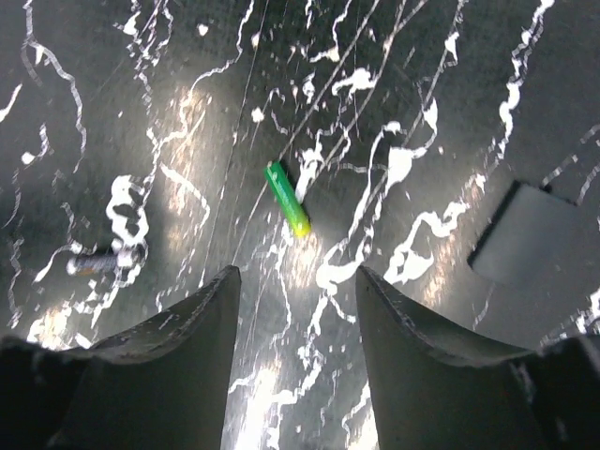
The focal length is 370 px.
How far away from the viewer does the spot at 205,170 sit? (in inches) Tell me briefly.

The distance between the lens and the spot at 205,170 is 8.1 inches.

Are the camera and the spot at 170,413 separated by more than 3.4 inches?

Nope.

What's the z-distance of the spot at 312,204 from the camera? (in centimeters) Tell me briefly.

The estimated depth of the spot at 312,204 from the camera is 20.9 centimeters.

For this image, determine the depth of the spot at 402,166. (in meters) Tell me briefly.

The spot at 402,166 appears at a camera distance of 0.199 meters.

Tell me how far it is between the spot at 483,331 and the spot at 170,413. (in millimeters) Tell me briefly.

From the spot at 483,331 to the spot at 170,413 it is 215 millimeters.

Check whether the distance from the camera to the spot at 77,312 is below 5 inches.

Nope.

